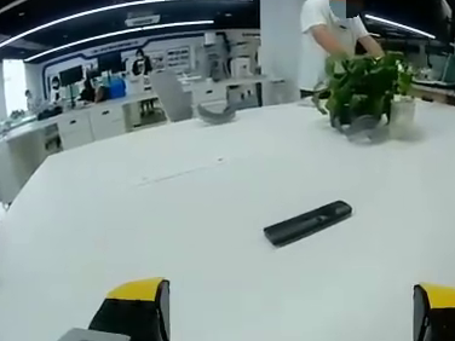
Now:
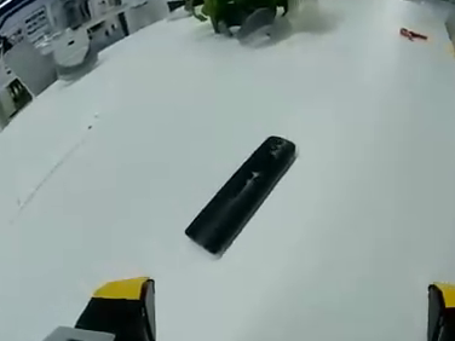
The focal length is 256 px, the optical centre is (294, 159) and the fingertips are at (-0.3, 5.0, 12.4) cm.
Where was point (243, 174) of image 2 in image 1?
[313, 214]
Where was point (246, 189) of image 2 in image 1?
[311, 221]
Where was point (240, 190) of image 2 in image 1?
[307, 220]
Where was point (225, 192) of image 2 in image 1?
[298, 218]
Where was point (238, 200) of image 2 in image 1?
[305, 224]
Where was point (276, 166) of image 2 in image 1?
[335, 217]
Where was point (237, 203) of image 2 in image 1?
[303, 226]
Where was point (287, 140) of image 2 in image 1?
[349, 205]
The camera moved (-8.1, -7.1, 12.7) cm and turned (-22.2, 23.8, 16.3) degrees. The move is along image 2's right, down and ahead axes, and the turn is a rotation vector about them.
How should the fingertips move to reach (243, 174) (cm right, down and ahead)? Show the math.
Same point in image 1: (313, 214)
Lens distortion: small
Corrected for the turn = (313, 214) rotated by (22.2, -23.8, -16.3) degrees = (204, 122)
Disparity in y = 122 - 174 = -52 px
Pixels from centre = 122 - 159 = -37 px
Depth = (focal length * move down - pixels from centre * move ahead) / disparity = (256 * (-7.1) - (-37) * 12.7) / (-52) = (-1817.6 - (-469.9)) / (-52) = -1347.7 / (-52) = 25.9 cm
Right of the camera = (x - centre x) * depth / focal length = (243 - 294) * 25.9 / 256 = -5.2 cm
Down from the camera = (y - centre y) * depth / focal length = (174 - 159) * 25.9 / 256 = 1.5 cm
Offset = (right, down, depth) - fingertips = (-5.2, 1.5, 25.9) - (-0.3, 5.0, 12.4) = (-4.9, -3.5, 13.5) cm
Would the fingertips close on that exact spot? no
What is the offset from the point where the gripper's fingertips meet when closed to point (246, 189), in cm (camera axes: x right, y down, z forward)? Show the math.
Same point in image 1: (311, 221)
Lens distortion: small
Corrected for the turn = (311, 221) rotated by (22.2, -23.8, -16.3) degrees = (205, 129)
Disparity in y = 129 - 189 = -60 px
Pixels from centre = 129 - 159 = -30 px
Depth = (focal length * move down - pixels from centre * move ahead) / disparity = (256 * (-7.1) - (-30) * 12.7) / (-60) = (-1817.6 - (-381)) / (-60) = -1436.6 / (-60) = 23.9 cm
Right of the camera = (x - centre x) * depth / focal length = (246 - 294) * 23.9 / 256 = -4.5 cm
Down from the camera = (y - centre y) * depth / focal length = (189 - 159) * 23.9 / 256 = 2.8 cm
Offset = (right, down, depth) - fingertips = (-4.5, 2.8, 23.9) - (-0.3, 5.0, 12.4) = (-4.2, -2.2, 11.5) cm
Would the fingertips close on that exact spot? no
